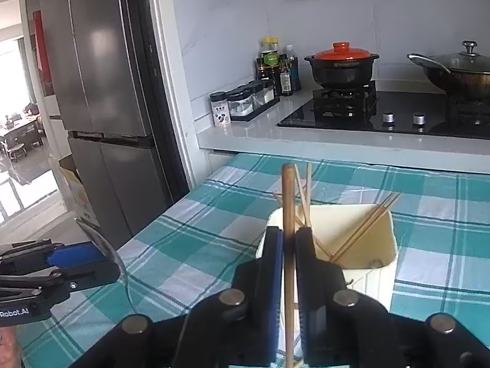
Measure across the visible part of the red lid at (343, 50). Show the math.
True size ~ 15.5 cm
Endpoints: (319, 51), (365, 50)
Apparent size = sqrt((365 - 319)**2 + (51 - 50)**2) = 46 px
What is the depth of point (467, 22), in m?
0.99
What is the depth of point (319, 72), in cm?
102.1
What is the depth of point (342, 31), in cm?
123.4
